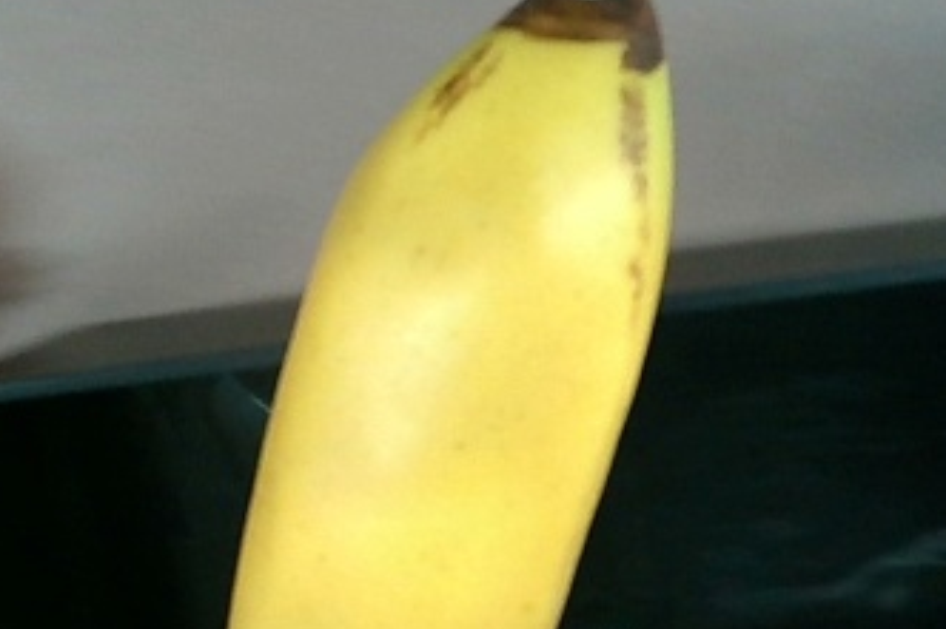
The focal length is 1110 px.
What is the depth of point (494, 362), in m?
0.11
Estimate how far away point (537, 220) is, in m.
0.10
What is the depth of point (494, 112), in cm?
10.7
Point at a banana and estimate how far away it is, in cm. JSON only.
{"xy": [477, 314], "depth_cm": 10.6}
